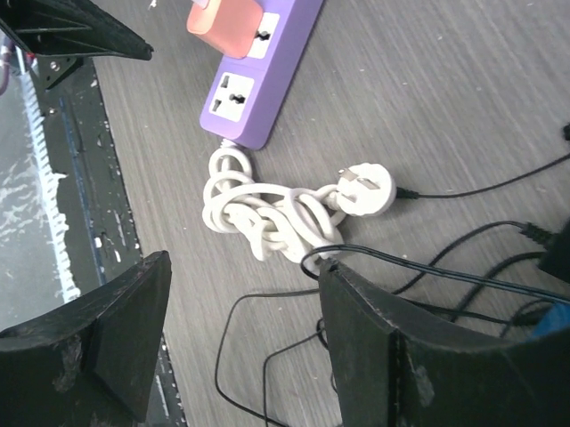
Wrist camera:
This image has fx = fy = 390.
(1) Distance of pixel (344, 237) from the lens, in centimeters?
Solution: About 28.4 cm
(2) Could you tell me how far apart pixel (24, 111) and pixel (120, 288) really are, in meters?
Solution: About 0.489 m
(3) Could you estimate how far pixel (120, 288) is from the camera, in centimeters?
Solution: About 10.1 cm
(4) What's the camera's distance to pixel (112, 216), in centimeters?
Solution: About 38.7 cm
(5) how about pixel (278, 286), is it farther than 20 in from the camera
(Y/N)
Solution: N
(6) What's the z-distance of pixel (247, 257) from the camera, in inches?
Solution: About 12.5 in
